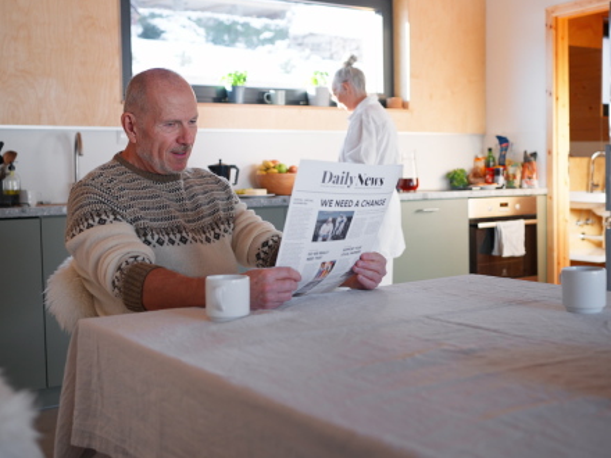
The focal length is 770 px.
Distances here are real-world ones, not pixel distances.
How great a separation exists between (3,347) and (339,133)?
94.2 inches

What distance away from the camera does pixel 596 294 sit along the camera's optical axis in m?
1.41

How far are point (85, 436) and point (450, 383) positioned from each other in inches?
25.4

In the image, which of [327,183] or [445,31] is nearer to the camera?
[327,183]

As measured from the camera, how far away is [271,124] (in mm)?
4359

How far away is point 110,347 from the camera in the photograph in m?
1.28

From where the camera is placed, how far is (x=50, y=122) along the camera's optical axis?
3676mm

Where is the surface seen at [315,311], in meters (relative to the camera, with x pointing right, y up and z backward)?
(0.02, -0.16, -1.49)

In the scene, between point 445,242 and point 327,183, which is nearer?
point 327,183

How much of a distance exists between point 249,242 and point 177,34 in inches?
102

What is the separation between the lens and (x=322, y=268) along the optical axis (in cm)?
164

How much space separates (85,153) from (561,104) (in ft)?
9.75

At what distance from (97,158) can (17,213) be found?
86 cm

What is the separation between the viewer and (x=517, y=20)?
16.8 ft

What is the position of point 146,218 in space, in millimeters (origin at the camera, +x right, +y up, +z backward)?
(-388, 25, -1898)

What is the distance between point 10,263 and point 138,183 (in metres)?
1.54

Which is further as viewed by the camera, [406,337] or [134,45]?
[134,45]

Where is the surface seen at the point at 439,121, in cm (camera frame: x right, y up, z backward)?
(89, 71, -506)

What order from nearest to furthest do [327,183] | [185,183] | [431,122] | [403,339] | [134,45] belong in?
[403,339] → [327,183] → [185,183] → [134,45] → [431,122]

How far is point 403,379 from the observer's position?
0.98 m

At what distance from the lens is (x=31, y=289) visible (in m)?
3.28

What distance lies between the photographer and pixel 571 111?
631cm

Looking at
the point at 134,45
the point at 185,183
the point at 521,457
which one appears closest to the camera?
the point at 521,457
